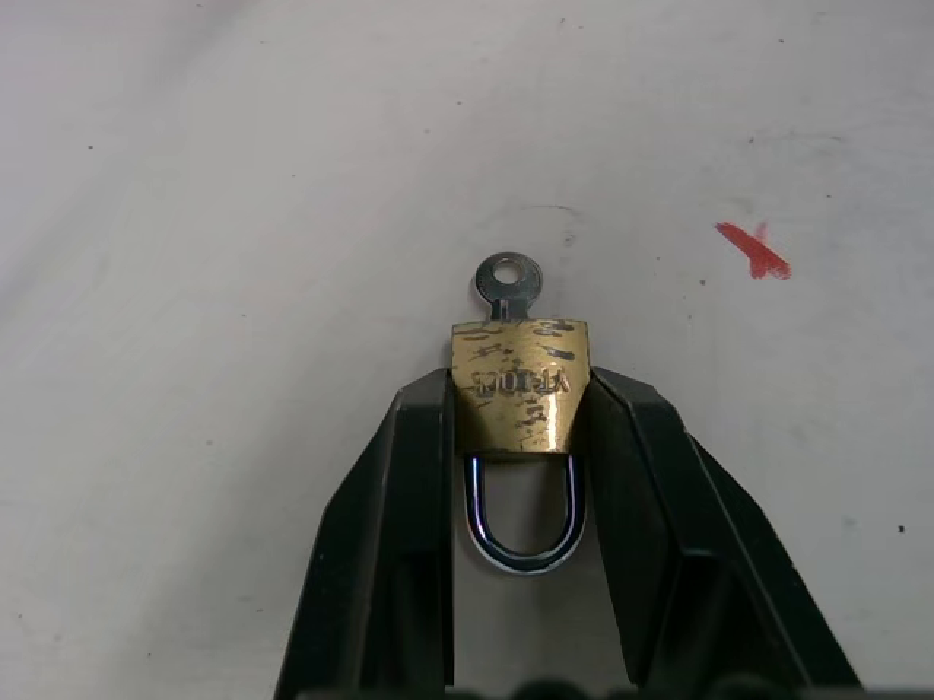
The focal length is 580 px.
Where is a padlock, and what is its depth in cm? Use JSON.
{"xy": [520, 368], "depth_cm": 9.1}
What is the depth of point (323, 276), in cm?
11.9
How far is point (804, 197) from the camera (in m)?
0.119
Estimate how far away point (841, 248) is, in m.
0.114
